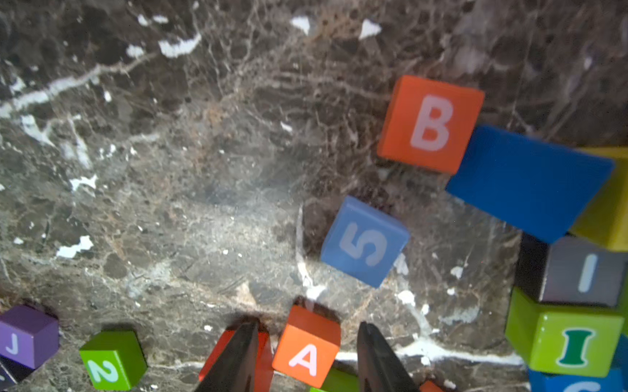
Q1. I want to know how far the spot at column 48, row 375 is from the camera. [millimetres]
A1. 182

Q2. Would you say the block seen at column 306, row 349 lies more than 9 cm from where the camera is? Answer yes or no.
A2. Yes.

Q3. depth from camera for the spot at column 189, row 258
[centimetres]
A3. 14.0

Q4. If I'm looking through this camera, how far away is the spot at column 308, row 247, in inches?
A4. 5.1

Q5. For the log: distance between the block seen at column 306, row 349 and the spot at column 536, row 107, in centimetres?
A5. 14.7

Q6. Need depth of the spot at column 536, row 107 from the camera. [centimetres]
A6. 10.2

